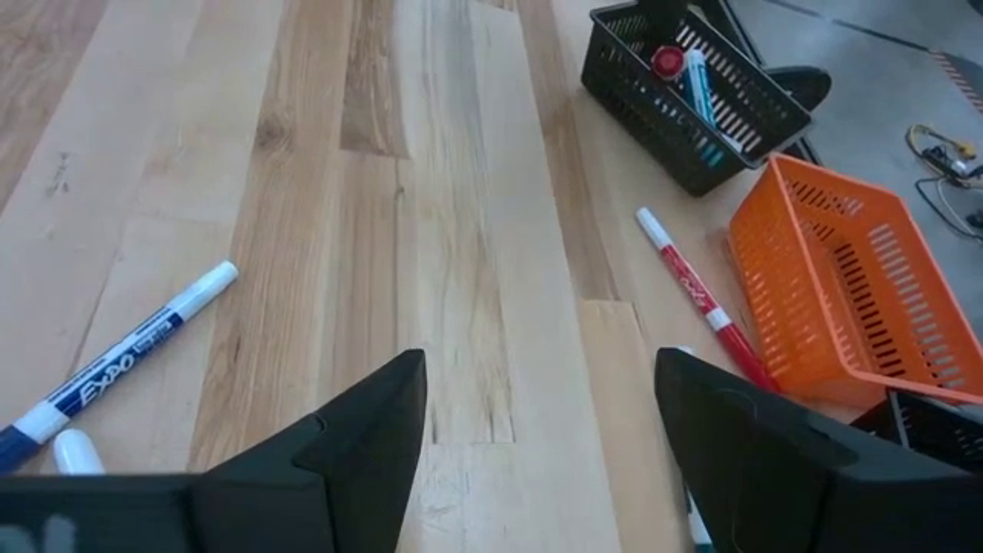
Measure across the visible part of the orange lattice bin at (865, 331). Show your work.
Real size ≈ 12.2 cm
Edges: (752, 315), (934, 263)
Size in pixels = sqrt((934 - 752)^2 + (315 - 263)^2) = 189 px
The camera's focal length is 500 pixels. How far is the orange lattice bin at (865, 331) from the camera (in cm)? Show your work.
Distance = focal length * real size / size in pixels = 500 * 12.2 / 189 = 32.3 cm
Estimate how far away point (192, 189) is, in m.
0.239
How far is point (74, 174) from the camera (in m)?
0.224
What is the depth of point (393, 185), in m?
0.280
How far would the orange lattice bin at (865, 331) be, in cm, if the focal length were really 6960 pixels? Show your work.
Distance = focal length * real size / size in pixels = 6960 * 12.2 / 189 = 449.3 cm
